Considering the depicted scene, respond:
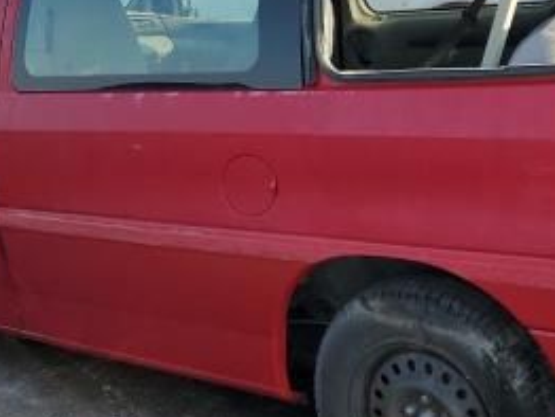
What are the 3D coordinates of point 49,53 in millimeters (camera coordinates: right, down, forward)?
(-703, -480, 3416)

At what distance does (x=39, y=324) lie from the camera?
3701 millimetres

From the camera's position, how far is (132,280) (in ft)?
10.9

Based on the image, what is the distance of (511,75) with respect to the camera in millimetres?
2434

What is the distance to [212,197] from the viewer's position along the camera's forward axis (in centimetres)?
298

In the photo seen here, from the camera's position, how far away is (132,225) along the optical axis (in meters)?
3.21

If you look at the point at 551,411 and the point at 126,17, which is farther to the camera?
the point at 126,17

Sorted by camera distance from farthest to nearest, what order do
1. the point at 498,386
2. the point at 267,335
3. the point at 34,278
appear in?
1. the point at 34,278
2. the point at 267,335
3. the point at 498,386

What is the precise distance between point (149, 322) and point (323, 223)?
83cm

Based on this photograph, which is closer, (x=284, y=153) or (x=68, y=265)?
(x=284, y=153)

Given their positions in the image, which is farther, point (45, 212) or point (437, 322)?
point (45, 212)

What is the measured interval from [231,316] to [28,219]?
0.81 meters

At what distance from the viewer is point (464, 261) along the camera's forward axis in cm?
253

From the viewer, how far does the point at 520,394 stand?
2.57 m

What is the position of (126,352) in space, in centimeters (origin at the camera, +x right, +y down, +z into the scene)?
(-47, 45, 347)

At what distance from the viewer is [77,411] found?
150 inches

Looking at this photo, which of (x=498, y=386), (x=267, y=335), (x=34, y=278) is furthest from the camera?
(x=34, y=278)

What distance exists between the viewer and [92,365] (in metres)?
4.18

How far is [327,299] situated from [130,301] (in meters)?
0.68

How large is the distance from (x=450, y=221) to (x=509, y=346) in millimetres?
336

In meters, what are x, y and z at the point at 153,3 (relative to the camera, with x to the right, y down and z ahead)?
(-0.37, -0.62, 3.32)

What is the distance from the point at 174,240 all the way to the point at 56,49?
760 mm

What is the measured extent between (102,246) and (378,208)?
3.39ft
